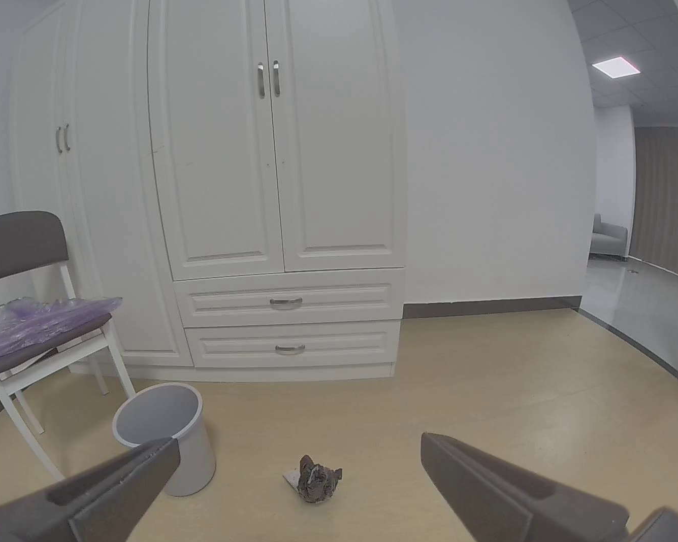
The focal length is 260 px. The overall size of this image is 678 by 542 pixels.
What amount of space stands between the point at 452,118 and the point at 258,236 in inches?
48.70

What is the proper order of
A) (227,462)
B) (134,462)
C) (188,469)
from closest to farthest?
(134,462) → (188,469) → (227,462)

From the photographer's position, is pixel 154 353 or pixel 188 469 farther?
pixel 154 353

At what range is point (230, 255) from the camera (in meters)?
0.805

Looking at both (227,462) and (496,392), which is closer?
(227,462)

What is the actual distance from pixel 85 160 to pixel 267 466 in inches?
46.72

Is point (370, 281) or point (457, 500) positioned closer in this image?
point (457, 500)

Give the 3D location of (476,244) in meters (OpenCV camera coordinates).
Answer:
(0.806, -0.165, 1.498)

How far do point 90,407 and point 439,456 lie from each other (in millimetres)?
1259

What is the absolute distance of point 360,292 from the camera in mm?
875

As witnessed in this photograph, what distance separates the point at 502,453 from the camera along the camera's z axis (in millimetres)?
614

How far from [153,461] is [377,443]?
0.785 meters

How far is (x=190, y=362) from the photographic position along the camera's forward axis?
0.886 metres

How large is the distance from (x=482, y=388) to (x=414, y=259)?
0.776 meters

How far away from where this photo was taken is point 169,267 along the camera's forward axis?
0.786 meters

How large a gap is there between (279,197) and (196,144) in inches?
12.22

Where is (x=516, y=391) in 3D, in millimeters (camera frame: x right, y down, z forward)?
(723, 442, 893)

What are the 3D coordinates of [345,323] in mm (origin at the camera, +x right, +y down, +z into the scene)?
(25, 178, 901)

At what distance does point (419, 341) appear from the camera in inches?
51.12

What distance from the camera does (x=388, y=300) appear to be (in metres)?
0.892

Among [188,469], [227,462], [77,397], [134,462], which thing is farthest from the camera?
[77,397]

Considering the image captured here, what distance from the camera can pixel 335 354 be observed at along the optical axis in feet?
3.066

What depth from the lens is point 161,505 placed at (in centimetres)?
39.6
